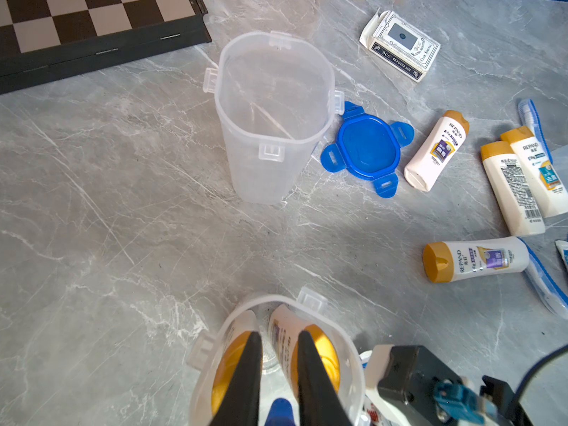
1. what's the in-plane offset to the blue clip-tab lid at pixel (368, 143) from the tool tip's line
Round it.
right: 4 in, then up: 1 in
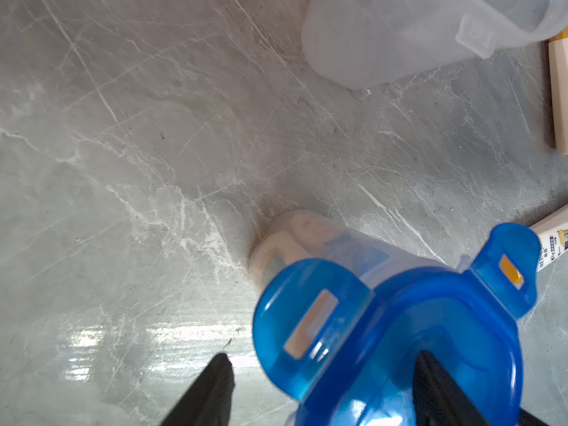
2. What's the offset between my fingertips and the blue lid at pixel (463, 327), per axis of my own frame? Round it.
right: 2 in, then up: 0 in, then forward: 0 in
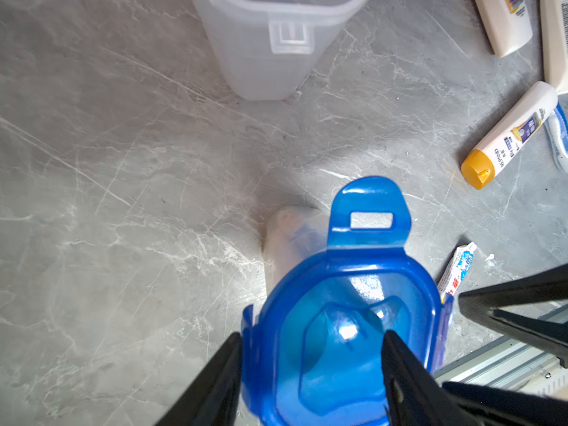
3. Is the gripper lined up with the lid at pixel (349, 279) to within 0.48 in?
no
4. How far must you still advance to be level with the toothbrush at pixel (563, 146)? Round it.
~9 in
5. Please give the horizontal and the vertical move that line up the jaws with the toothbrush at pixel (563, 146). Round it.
right: 12 in, then up: 1 in
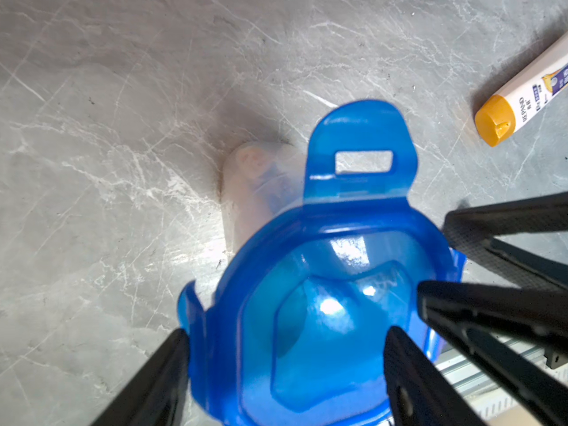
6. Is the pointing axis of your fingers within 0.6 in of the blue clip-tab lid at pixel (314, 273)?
no
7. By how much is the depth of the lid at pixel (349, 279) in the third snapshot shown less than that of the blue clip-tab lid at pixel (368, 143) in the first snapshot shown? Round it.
9 in
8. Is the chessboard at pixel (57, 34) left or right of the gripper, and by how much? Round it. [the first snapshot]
left: 9 in
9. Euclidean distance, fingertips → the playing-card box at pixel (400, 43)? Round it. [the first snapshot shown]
~16 in
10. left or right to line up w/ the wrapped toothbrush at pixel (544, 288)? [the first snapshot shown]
right
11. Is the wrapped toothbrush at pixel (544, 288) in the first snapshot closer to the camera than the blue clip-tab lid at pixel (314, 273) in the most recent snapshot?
no
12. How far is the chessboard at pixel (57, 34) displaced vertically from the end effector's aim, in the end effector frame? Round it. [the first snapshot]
up: 5 in
